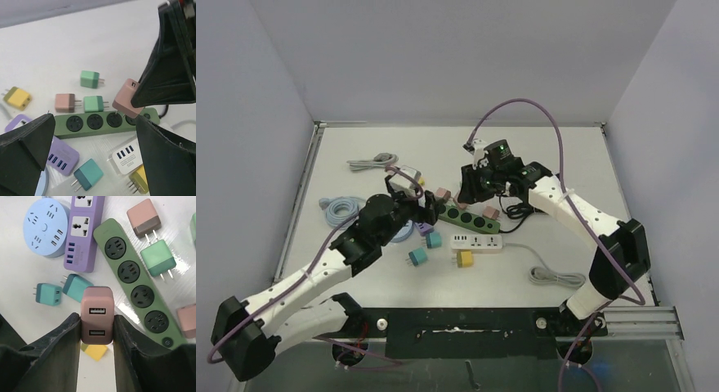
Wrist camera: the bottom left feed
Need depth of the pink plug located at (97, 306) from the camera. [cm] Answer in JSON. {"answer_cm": 12.9}
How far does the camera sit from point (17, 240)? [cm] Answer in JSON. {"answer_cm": 39.5}
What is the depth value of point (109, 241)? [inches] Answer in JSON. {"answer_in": 11.0}
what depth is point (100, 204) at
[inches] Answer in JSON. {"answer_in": 11.6}
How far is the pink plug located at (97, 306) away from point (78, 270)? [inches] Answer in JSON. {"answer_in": 7.4}
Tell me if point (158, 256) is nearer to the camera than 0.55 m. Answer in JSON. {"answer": true}
